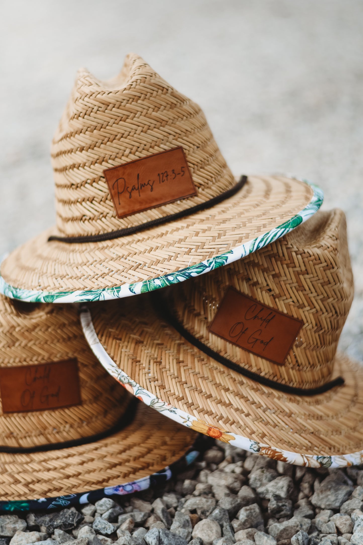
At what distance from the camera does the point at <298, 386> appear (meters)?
0.665 m
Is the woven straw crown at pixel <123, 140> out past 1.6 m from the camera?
No
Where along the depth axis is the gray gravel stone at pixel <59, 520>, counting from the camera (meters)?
0.634 m
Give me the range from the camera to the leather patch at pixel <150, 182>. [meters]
0.652 m
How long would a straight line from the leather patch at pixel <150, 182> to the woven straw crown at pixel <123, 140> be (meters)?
0.045 m
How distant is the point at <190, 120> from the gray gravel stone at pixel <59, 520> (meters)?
0.389 m
